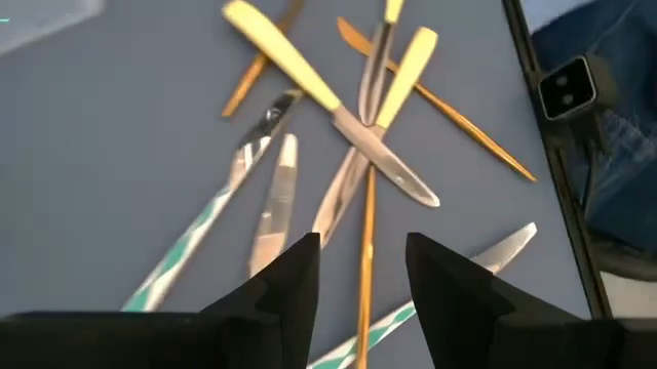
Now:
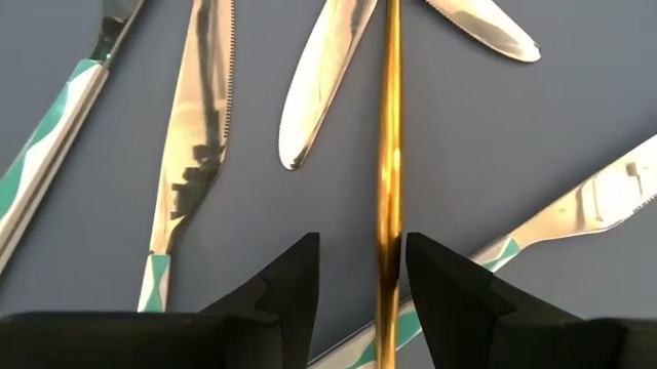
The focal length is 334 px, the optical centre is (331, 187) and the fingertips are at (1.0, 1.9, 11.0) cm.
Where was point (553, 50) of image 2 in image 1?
[447, 202]
